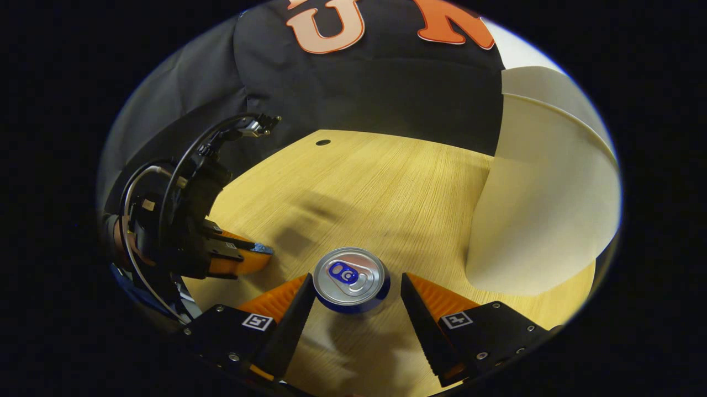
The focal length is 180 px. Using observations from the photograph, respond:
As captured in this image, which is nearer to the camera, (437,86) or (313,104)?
(437,86)

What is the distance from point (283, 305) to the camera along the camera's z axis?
3.73 inches

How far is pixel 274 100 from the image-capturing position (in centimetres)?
58.3

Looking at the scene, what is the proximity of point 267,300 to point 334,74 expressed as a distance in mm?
648

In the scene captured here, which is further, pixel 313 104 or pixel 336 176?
pixel 313 104

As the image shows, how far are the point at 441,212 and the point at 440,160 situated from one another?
0.204 meters

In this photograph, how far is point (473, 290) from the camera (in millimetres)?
178

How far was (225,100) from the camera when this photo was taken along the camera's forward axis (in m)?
0.412

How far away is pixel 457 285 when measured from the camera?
191 mm

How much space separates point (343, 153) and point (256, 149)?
1.752ft

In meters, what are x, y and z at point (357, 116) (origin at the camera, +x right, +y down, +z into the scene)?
(0.010, -0.355, 0.567)

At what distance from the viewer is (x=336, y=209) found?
340mm

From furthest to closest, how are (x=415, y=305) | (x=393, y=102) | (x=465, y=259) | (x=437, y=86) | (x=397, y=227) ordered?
(x=393, y=102), (x=437, y=86), (x=397, y=227), (x=465, y=259), (x=415, y=305)

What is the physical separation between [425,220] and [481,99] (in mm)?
403

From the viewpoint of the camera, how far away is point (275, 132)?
2.358 ft

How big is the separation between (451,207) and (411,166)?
0.168 metres

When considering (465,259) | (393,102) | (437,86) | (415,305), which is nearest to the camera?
(415,305)

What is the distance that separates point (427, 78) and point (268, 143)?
0.754 m

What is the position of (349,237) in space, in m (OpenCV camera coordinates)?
(-0.008, 0.063, 0.286)

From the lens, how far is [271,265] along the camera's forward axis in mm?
254

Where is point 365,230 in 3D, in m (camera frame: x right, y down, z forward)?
(0.019, 0.052, 0.293)

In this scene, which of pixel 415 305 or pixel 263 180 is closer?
pixel 415 305

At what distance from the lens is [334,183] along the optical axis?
40.5 cm
